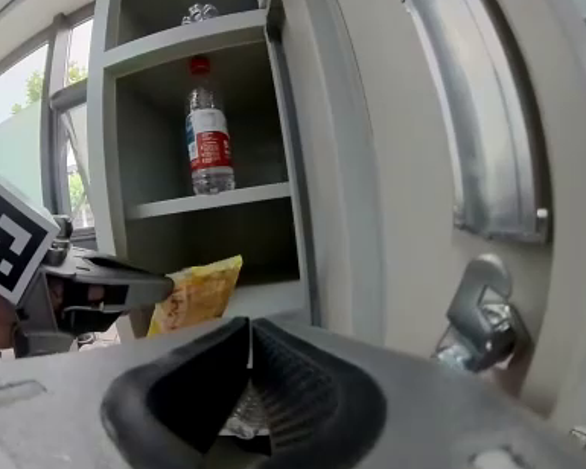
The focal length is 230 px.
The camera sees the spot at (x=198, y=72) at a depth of 293 millimeters.
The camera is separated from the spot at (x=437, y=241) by 87 millimeters.
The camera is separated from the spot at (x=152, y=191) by 372 millimeters.
